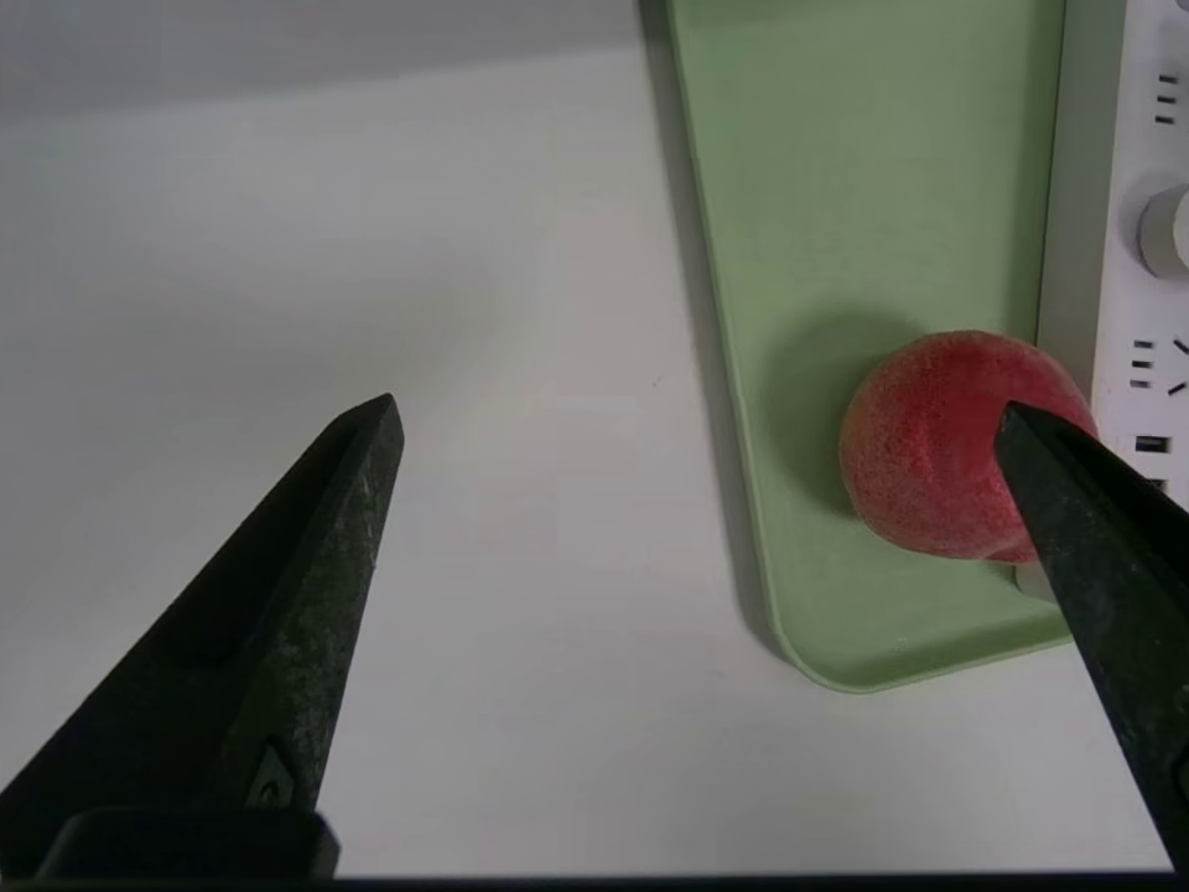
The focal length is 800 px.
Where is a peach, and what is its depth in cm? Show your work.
Pixel: (934, 447)
Endpoints: (937, 556), (991, 334)
Apparent size = √((991 - 937)² + (556 - 334)²) = 228 px
Actual size ≈ 6.5 cm
Depth = focal length · actual size / apparent size = 800 · 6.5 / 228 = 22.8 cm
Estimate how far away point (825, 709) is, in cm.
28.0
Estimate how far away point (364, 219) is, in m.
0.25
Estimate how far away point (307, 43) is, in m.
0.24
